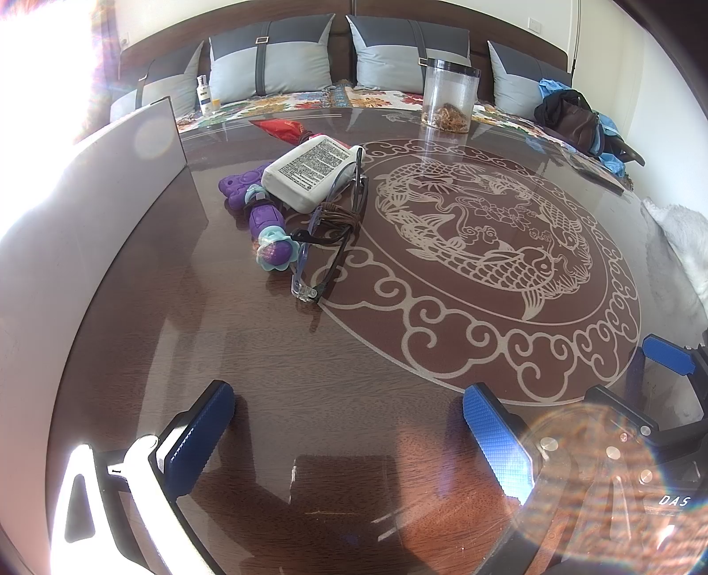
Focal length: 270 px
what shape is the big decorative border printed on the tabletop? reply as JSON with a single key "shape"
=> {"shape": "circle"}
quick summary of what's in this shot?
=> A wide-angle view over a glossy dark brown table with a fish design, holding a small cluster of items and a clear jar, with grey cushions along the back and blue-padded gripper fingers in front.
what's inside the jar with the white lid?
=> The jar's lid is black, not white, and there's something brownish in the bottom of it.
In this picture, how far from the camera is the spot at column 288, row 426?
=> About 10.6 cm
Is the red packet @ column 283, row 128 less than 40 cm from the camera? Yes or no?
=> Yes
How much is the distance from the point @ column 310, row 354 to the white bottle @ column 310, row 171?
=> About 13.8 cm
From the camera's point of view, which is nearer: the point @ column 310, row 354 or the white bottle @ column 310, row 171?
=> The point @ column 310, row 354
